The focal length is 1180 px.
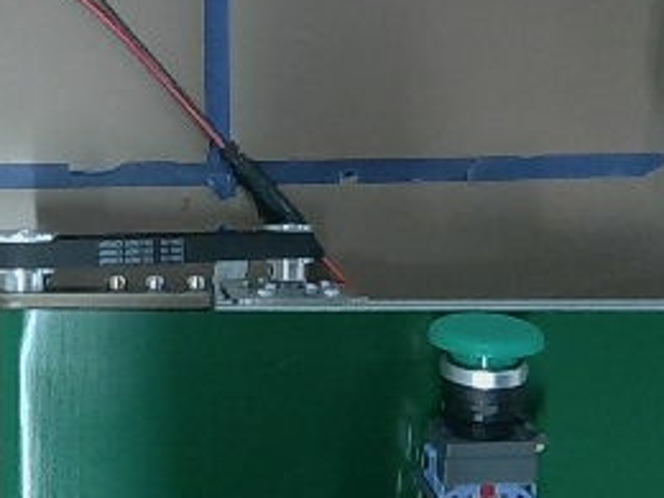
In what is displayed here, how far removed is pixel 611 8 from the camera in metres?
0.510

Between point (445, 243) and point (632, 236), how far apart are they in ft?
0.257

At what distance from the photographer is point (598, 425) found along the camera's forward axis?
44.7 centimetres

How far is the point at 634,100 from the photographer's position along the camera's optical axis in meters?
0.515

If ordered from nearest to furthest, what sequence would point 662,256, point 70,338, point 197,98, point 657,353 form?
point 70,338 < point 657,353 < point 197,98 < point 662,256

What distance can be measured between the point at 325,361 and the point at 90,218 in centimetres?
12.2

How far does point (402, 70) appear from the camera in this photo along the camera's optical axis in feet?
1.631

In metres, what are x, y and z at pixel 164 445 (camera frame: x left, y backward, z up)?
(0.059, -0.419, -0.070)

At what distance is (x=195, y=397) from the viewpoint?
0.419 meters

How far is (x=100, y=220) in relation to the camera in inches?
18.92

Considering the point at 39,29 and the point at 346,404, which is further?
the point at 39,29

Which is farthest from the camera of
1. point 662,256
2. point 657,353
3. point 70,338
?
point 662,256

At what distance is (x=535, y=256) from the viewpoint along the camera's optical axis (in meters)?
0.514

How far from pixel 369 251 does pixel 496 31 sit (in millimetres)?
103

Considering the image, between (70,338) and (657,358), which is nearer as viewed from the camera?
(70,338)

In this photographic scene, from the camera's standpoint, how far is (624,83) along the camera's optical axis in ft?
1.685

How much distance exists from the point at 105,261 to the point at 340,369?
0.093 m

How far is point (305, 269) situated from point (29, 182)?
11.9cm

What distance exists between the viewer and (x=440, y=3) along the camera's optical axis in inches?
19.58

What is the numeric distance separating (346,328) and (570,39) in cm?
16.7

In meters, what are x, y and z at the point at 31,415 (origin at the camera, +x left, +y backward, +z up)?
(0.106, -0.409, -0.059)

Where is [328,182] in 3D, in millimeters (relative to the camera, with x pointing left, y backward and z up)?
(2, -495, 27)

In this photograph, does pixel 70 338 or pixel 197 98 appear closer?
pixel 70 338
